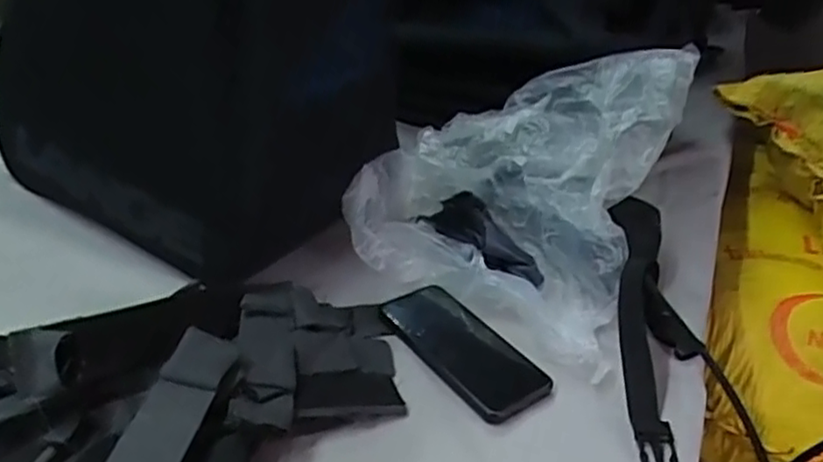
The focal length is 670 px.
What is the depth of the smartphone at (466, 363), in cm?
61.0
